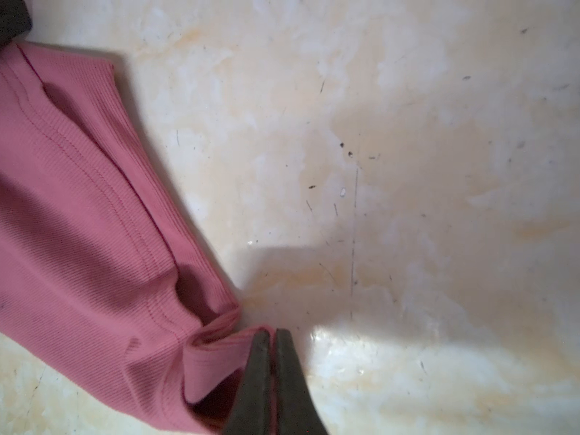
> Tell me how far into the scene the surface at [456, 362] sits, measured from the camera.
Its depth is about 11.6 centimeters.
> depth from camera for the surface at [104, 111]
Maybe 12.6 centimeters.
> How much distance lies between the surface at [456, 362] and the surface at [453, 185], point to point?
About 7.4 centimeters apart.
> distance from camera to the surface at [177, 274]?
Around 13.1 centimeters.
> If you stretched a string from the surface at [177, 274] straight to the surface at [505, 164], how long would it be?
My estimate is 15.9 centimeters.
> Say whether the surface at [453, 185] sits closer to the lens than the surface at [13, 23] does. Answer yes or no.
Yes
> How far into the scene is the surface at [375, 380], counting from the camera?
Approximately 12.3 centimeters.
> Where along the depth axis is the surface at [505, 164], counting from the camera?
Its depth is about 10.5 centimeters.
